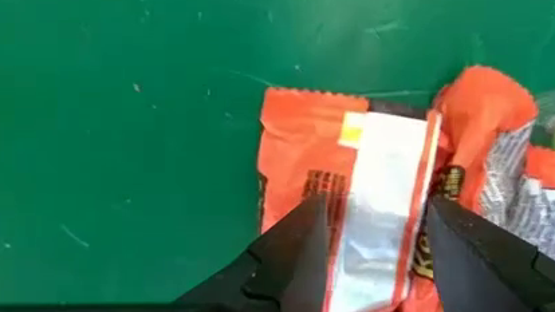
For a straight-on approach to the orange candy wrapper at (350,146), shift the end effector 0.8 cm to the left and 1.6 cm up.
The orange candy wrapper at (350,146) lies ahead of the gripper tips, along the gripper axis, by 0.7 cm.
